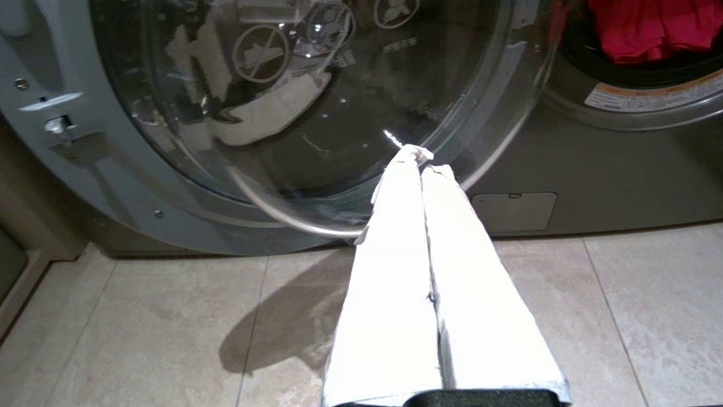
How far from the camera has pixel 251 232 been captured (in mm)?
499

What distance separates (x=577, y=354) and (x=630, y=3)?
61.4 cm

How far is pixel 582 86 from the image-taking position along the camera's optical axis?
0.705 meters

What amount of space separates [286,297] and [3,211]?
1.852 feet

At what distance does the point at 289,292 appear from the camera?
2.980 feet

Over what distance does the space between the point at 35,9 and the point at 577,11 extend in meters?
0.823

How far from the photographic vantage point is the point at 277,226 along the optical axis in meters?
0.511

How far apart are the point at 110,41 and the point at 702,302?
3.283 ft

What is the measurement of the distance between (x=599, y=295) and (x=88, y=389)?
0.956 m

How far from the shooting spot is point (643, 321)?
793 millimetres

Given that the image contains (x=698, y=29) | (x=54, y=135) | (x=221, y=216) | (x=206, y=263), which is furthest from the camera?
(x=206, y=263)

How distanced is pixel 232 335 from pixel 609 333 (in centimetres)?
69.7

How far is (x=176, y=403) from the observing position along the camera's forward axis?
77.6cm

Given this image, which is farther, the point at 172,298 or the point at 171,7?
the point at 172,298

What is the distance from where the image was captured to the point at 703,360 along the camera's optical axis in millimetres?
736

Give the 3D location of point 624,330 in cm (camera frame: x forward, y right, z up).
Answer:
(78.7, 47.8, -22.9)

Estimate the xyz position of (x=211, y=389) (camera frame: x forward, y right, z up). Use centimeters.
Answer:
(78.7, -26.1, -32.4)

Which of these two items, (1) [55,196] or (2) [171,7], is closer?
(2) [171,7]

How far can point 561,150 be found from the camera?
0.756 metres

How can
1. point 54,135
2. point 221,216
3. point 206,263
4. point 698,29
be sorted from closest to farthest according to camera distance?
point 54,135, point 221,216, point 698,29, point 206,263

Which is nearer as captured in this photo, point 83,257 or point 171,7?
point 171,7

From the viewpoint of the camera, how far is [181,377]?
80.8 centimetres

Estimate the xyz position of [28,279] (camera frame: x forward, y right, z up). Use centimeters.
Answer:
(94.7, -69.2, -15.8)
